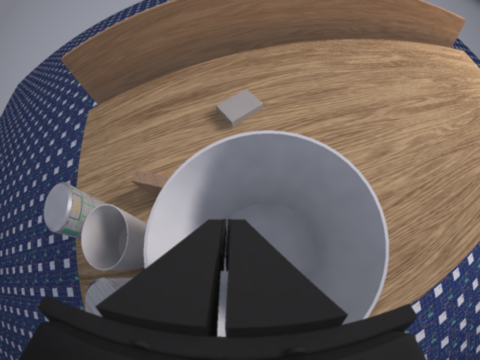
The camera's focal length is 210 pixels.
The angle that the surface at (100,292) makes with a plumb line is 90 deg.
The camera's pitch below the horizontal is 67 deg.
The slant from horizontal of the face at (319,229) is 82 deg.
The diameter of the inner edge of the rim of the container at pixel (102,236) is 8.3 cm.
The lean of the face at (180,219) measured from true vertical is 4 deg.
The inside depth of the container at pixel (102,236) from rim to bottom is 8.1 cm.
